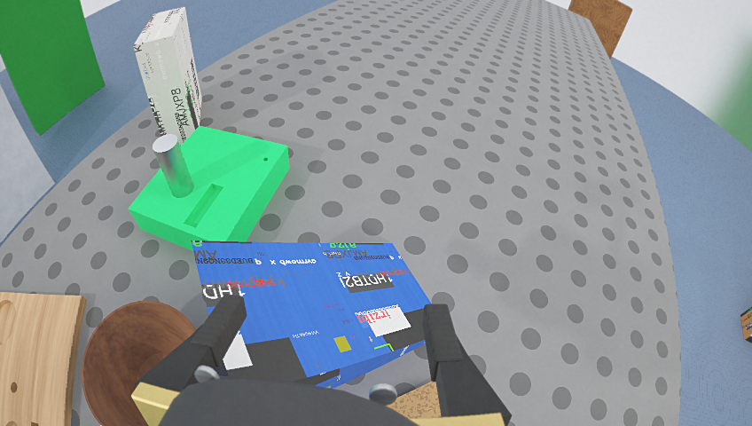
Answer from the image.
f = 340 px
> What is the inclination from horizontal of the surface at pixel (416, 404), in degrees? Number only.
11
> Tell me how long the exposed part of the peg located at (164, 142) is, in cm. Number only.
4.8
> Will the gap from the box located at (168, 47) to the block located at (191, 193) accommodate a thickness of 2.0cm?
No
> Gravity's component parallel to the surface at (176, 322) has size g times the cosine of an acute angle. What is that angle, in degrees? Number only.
30
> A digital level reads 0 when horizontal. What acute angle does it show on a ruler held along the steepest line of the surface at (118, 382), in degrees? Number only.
57
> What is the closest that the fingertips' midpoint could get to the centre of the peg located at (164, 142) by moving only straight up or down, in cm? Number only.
17.9
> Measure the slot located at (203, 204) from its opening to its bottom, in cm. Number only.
0.5
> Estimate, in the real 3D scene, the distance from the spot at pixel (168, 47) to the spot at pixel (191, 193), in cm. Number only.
13.1
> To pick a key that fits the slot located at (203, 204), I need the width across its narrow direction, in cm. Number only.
1.2
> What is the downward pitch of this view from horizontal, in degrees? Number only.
50
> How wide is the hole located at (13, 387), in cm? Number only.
0.9
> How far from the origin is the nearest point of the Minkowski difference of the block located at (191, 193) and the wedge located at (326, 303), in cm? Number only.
2.9
